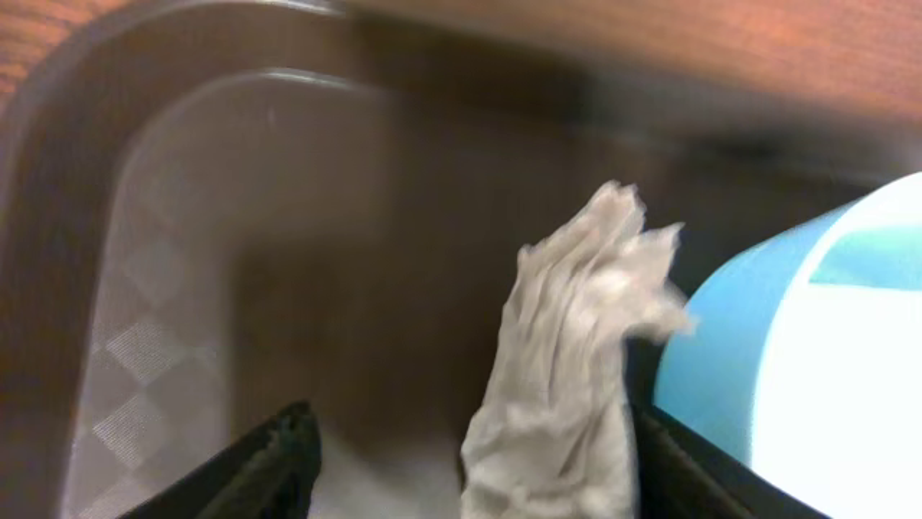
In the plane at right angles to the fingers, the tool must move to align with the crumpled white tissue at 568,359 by 0.018 metres to the right and 0.023 metres up.
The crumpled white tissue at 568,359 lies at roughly 0.078 metres from the camera.
